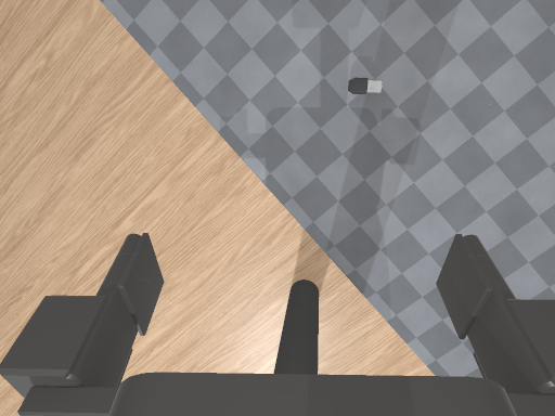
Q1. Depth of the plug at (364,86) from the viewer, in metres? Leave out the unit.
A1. 0.370

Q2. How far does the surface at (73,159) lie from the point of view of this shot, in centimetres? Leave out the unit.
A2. 109.4

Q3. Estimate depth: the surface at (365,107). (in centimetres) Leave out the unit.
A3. 38.7

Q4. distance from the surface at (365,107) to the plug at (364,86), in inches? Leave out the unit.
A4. 1.0

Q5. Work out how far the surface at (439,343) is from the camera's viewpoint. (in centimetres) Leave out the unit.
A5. 43.2

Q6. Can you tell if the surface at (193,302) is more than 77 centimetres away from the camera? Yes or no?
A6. yes

